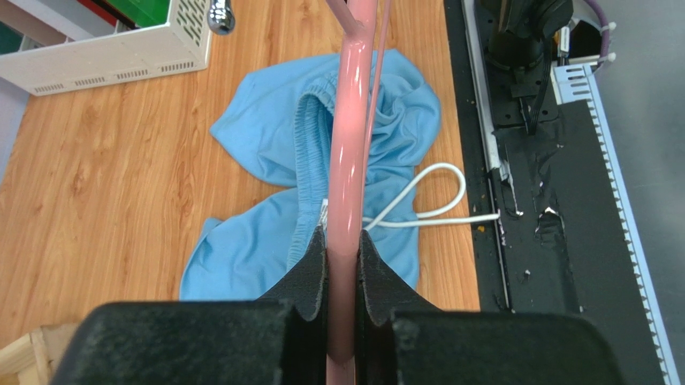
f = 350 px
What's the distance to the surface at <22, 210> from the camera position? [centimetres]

Approx. 52.5 cm.

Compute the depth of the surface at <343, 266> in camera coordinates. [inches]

Approx. 4.0 in.

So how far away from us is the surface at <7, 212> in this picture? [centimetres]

Approx. 53.0 cm.

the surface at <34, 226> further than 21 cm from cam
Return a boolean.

True

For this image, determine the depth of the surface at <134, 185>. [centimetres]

Approx. 49.7 cm.

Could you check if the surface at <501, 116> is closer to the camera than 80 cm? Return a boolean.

True

